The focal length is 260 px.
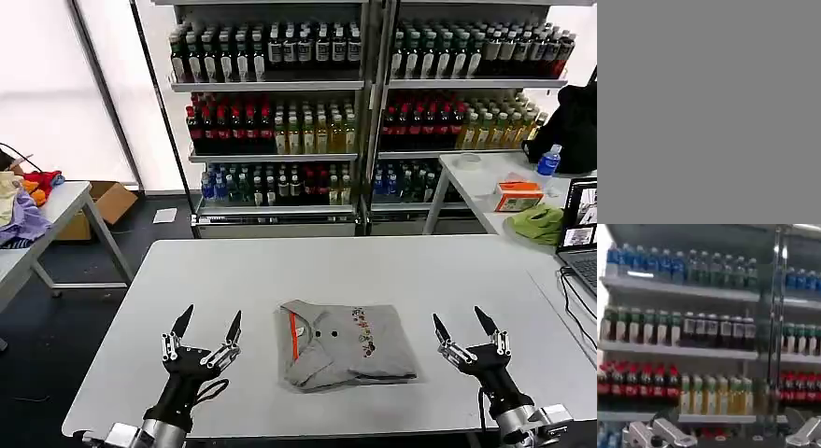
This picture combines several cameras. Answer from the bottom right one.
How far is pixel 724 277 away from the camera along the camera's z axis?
1.54m

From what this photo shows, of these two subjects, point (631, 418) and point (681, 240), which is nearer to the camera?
point (631, 418)

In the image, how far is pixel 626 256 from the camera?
1460 mm

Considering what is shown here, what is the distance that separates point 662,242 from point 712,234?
1.113 feet

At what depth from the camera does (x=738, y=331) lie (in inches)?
59.59

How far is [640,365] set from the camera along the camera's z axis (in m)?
1.49

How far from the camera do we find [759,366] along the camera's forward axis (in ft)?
4.84

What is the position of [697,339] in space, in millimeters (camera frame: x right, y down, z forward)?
(-65, 20, 1486)

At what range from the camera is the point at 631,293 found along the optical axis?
1551mm

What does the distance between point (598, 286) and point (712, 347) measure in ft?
3.08

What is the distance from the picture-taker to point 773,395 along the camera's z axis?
52.52 inches

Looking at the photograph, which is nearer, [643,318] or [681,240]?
[643,318]

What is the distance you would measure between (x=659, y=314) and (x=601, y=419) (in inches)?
24.34

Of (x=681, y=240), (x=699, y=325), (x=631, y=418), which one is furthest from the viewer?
(x=681, y=240)

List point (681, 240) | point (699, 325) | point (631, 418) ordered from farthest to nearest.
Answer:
point (681, 240)
point (699, 325)
point (631, 418)

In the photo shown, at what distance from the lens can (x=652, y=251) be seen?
4.888 feet

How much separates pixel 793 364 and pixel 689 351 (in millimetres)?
802

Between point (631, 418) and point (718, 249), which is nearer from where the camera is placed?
point (631, 418)

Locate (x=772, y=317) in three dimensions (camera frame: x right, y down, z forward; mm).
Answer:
(338, -100, 1386)

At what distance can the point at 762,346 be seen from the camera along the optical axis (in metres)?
1.44

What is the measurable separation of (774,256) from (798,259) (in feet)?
1.67

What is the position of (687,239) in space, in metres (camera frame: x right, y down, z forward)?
(-0.129, -0.596, 1.641)

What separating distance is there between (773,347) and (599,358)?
1.07 meters
